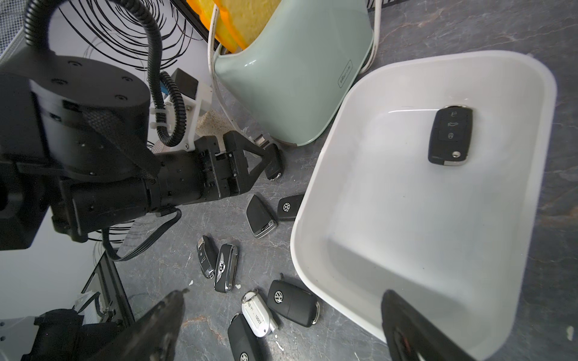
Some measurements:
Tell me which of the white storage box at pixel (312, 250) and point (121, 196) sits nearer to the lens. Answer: point (121, 196)
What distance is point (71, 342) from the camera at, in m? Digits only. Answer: 0.344
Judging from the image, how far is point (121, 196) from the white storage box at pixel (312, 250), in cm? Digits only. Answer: 19.7
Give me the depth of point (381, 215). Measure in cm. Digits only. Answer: 23.3
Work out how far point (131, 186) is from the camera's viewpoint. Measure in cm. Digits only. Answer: 17.3
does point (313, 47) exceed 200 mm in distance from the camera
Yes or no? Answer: Yes
